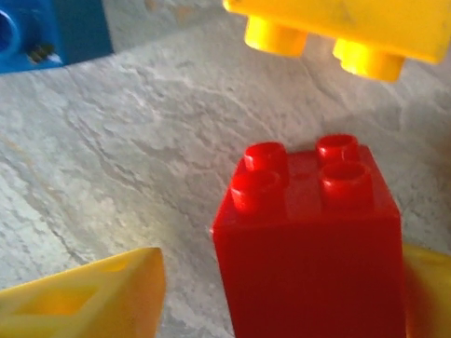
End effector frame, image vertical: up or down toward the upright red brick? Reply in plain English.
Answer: Head up to aim at the upright red brick.
